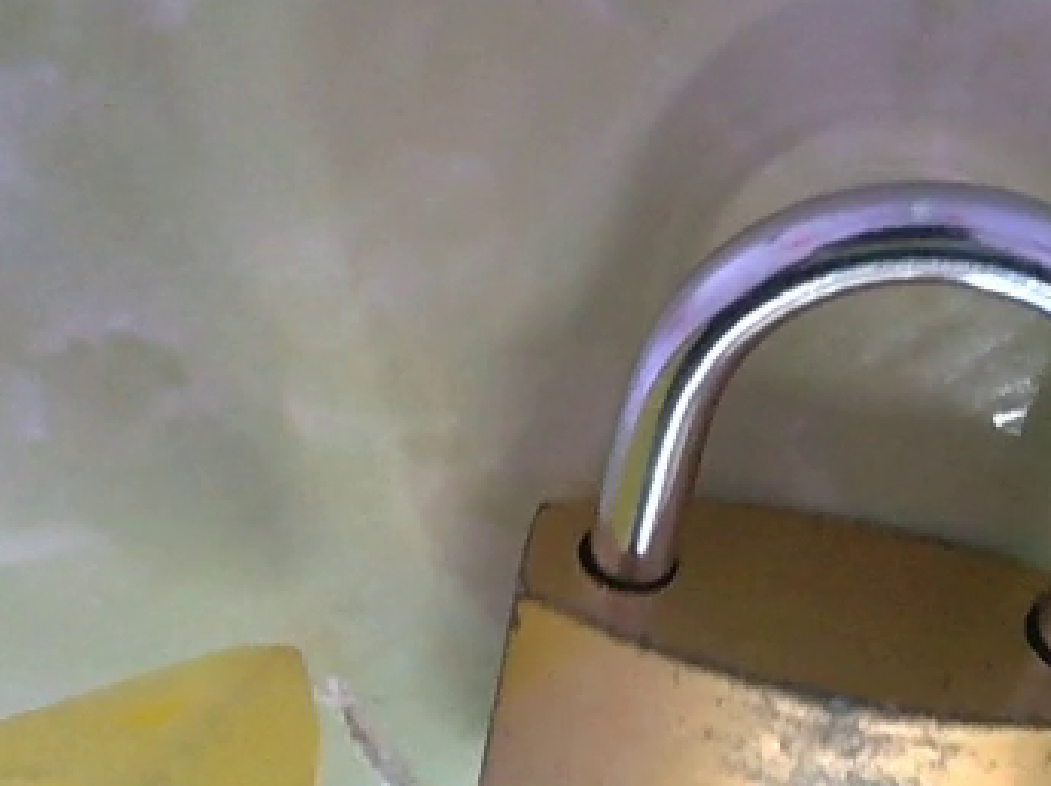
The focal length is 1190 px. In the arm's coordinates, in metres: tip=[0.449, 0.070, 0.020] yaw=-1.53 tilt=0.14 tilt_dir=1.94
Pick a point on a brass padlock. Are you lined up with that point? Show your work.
Brass padlock: at (827, 741)
Going straight down, the gripper lands at: (719, 689)
Error right in the image ≈ 0.009 m
Error up in the image ≈ 0.008 m, ignoring height (the point only appears below the landing spot because of the viewpoint)
Image right, in the arm's axes = (cos(yaw), sin(yaw)) = (cos(-1.53), sin(-1.53)) = (0.041, -0.999)
Image up, in the arm's axes = (-sin(yaw), cos(yaw)) = (0.999, 0.041)
Move = error right × image right + error up × image up = 0.009 × (0.041, -0.999) + 0.008 × (0.999, 0.041) = (0.008, -0.009) m
Goal = tip + move = (0.449, 0.070) + (0.008, -0.009) = (0.457, 0.061) m
Distance to move = √(0.008² + (-0.009)²) = 0.012 m
Lined up (within 0.02 m)? 0.012 < 0.02, so yes
